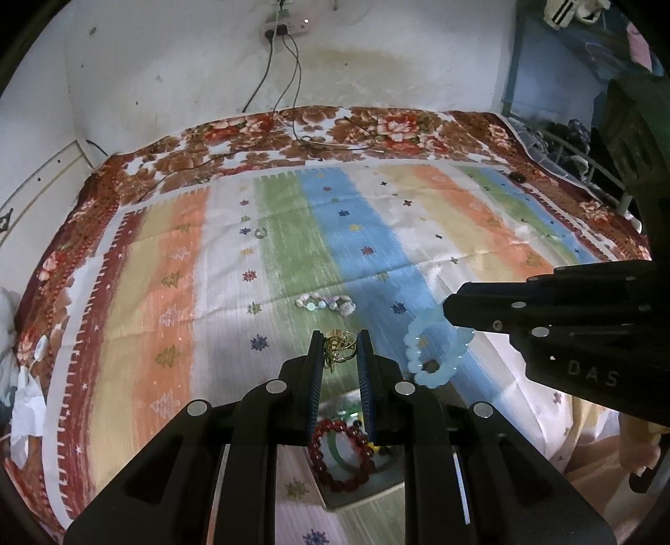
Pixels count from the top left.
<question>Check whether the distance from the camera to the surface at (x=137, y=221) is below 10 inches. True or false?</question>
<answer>False</answer>
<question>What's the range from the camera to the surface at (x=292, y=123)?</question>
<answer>Approximately 32.9 inches</answer>
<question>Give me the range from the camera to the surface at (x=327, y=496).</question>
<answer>Approximately 7.0 inches</answer>
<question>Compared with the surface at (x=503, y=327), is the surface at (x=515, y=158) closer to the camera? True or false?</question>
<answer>False</answer>
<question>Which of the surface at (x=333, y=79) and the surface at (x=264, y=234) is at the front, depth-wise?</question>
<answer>The surface at (x=264, y=234)</answer>
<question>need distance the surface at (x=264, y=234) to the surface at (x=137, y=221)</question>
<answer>Approximately 14.5 inches</answer>
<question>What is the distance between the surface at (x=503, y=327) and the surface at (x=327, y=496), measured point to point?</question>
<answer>Approximately 8.6 inches</answer>
